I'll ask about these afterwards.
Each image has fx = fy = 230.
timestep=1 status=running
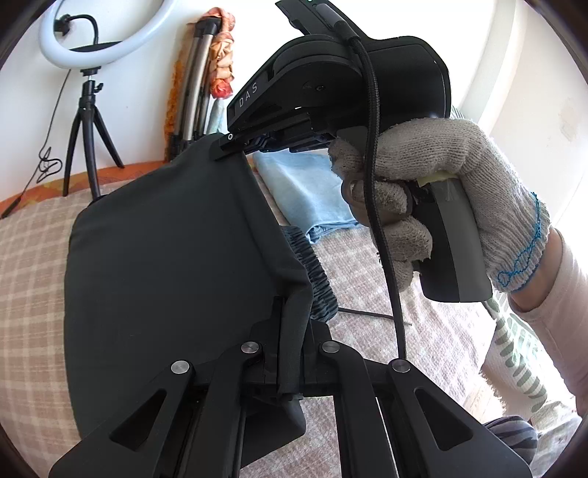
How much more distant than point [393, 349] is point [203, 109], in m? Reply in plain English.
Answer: Around 0.084 m deeper.
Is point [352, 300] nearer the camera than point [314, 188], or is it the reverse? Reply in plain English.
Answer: Point [352, 300] sits closer.
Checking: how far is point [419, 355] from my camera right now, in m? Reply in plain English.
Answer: About 0.230 m.
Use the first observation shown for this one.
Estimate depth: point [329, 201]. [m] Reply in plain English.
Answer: Depth: 0.371 m.
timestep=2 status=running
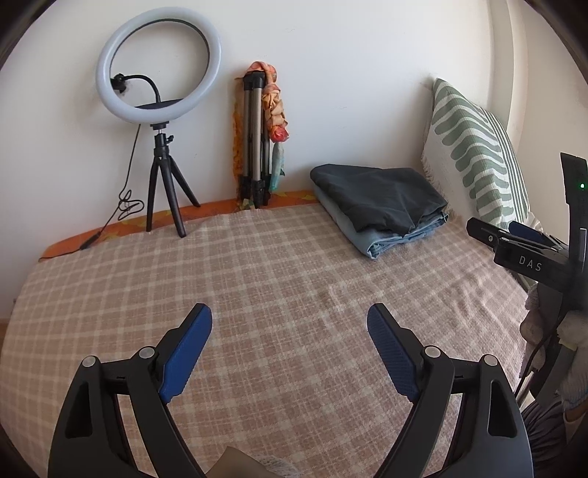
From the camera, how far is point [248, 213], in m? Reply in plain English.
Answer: About 0.442 m from the camera.
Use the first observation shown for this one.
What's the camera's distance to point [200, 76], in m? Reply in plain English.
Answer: The camera is 0.257 m from point [200, 76].
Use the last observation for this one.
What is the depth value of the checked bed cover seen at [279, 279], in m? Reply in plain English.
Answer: Its depth is about 0.319 m.
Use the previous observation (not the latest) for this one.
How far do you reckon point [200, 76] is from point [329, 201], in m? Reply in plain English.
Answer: ~0.300 m
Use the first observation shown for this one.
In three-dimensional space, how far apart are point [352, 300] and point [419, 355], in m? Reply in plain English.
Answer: I'd say 0.121 m.
